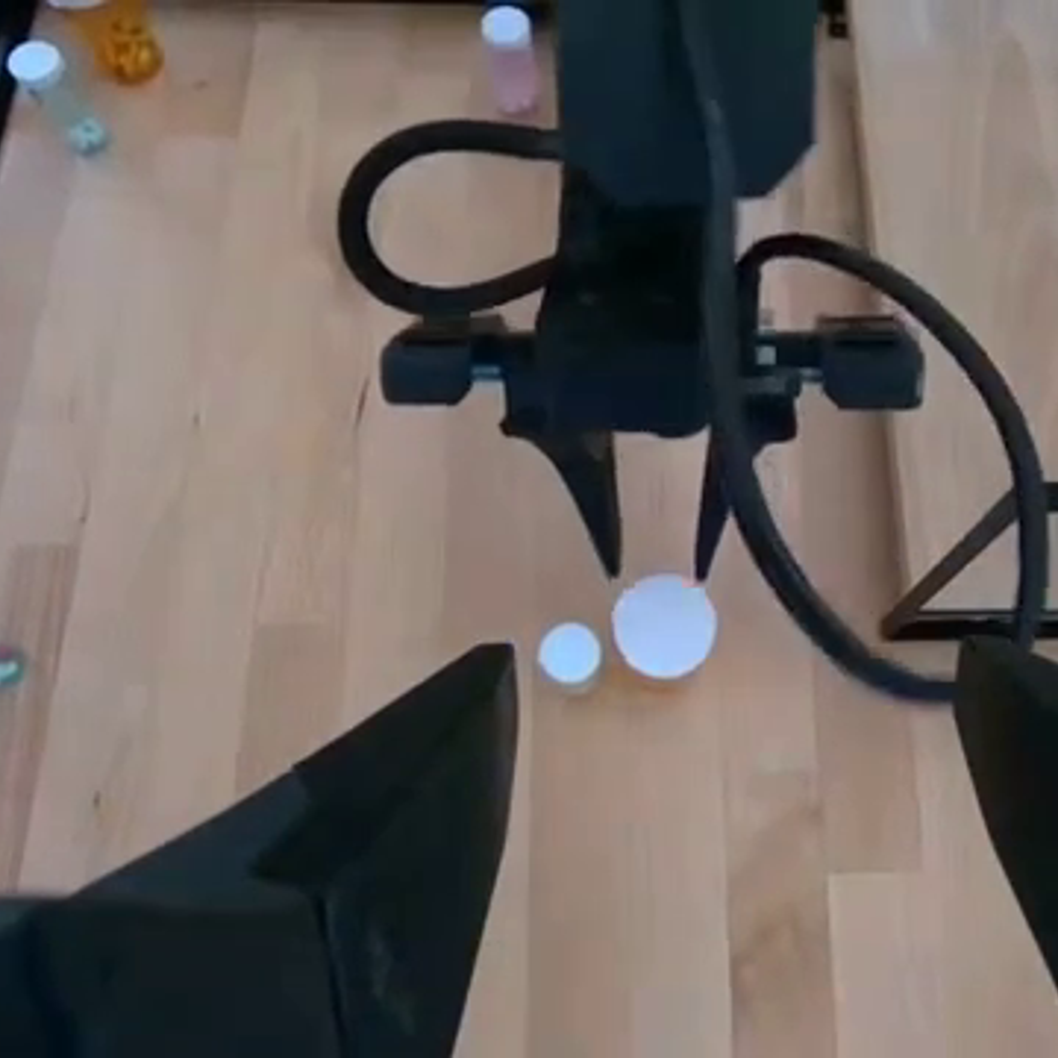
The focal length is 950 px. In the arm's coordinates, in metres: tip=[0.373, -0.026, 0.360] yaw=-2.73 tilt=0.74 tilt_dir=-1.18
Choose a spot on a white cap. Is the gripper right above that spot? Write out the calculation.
White cap: pixel (665, 624)
Spot straight below the gripper: (662, 847)
Offset right in the image ≈ -0.001 m
Offset up in the image ≈ 0.090 m
Image right, in the arm's axes = (cos(yaw), sin(yaw)) = (cos(-2.73), sin(-2.73)) = (-0.916, -0.400)
Image up, in the arm's axes = (-sin(yaw), cos(yaw)) = (0.400, -0.916)
Move = offset right * image right + offset up * image up = -0.001 * (-0.916, -0.400) + 0.090 * (0.400, -0.916) = (0.037, -0.082) m
Goal = tip + move = (0.373, -0.026) + (0.037, -0.082) = (0.410, -0.108) m
Length of the move = sqrt(0.037^2 + (-0.082)^2) = 0.090 m
Lined up (within 0.02 m)? 0.090 >= 0.02, so no
